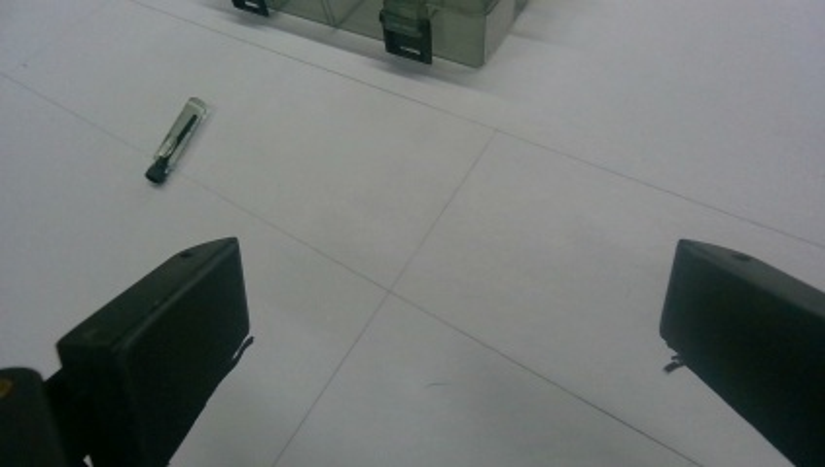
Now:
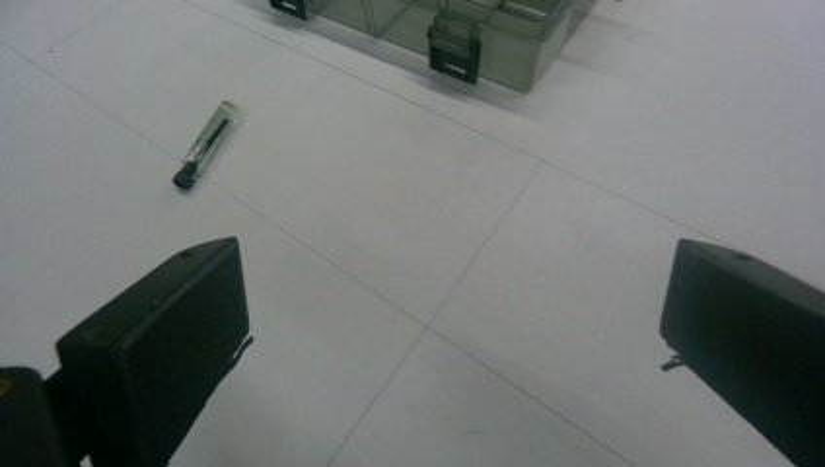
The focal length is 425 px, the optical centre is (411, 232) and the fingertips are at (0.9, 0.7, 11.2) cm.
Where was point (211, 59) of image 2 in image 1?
[178, 60]
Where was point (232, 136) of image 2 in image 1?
[201, 131]
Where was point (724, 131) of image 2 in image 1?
[672, 91]
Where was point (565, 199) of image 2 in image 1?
[519, 164]
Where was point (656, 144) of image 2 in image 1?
[606, 107]
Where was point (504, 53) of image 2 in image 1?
[454, 30]
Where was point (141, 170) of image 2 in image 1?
[114, 168]
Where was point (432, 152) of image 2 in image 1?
[392, 131]
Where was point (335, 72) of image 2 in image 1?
[298, 64]
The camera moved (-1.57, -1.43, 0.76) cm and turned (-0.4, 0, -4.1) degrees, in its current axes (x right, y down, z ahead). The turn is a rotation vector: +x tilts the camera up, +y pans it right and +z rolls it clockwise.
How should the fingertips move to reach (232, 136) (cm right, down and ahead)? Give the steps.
Same point in image 1: (201, 131)
Lens distortion: small
Without the rotation = (201, 131) rotated by (0.4, 0, 4.1) degrees = (208, 113)
Parallax in x = 208 - 232 = -24 px
Pixels from centre = 208 - 411 = -203 px
Depth = (focal length * move right - pixels from centre * move ahead) / parallax = (425 * (-1.57) - (-203) * 0.76) / (-24) = (-667.25 - (-154.28)) / (-24) = -512.97 / (-24) = 21.4 cm
Right of the camera = (x - centre x) * depth / focal length = (232 - 411) * 21.4 / 425 = -9.0 cm
Down from the camera = (y - centre y) * depth / focal length = (136 - 232) * 21.4 / 425 = -4.8 cm
Offset = (right, down, depth) - fingertips = (-9.0, -4.8, 21.4) - (0.9, 0.7, 11.2) = (-9.9, -5.5, 10.2) cm
Between the fingers? no
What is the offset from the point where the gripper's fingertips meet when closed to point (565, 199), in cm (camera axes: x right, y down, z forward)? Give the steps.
Same point in image 1: (519, 164)
Lens distortion: small
Without the rotation = (519, 164) rotated by (0.4, 0, 4.1) degrees = (524, 169)
Parallax in x = 524 - 565 = -41 px
Pixels from centre = 524 - 411 = 113 px
Depth = (focal length * move right - pixels from centre * move ahead) / parallax = (425 * (-1.57) - 113 * 0.76) / (-41) = (-667.25 - 85.88) / (-41) = -753.13 / (-41) = 18.4 cm
Right of the camera = (x - centre x) * depth / focal length = (565 - 411) * 18.4 / 425 = 6.7 cm
Down from the camera = (y - centre y) * depth / focal length = (199 - 232) * 18.4 / 425 = -1.4 cm
Offset = (right, down, depth) - fingertips = (6.7, -1.4, 18.4) - (0.9, 0.7, 11.2) = (5.8, -2.1, 7.2) cm
Between the fingers? no
